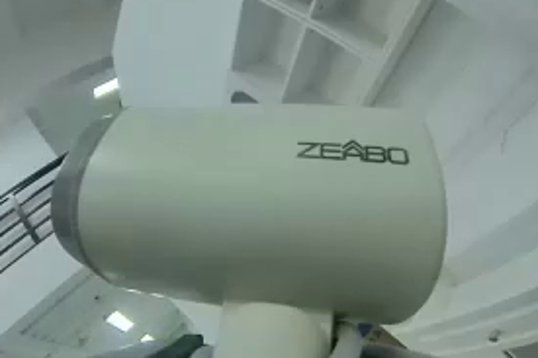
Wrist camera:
Would the white barrel go between two walls 90 mm apart? Answer: yes
Depth to the white barrel, please. Answer: 81 mm
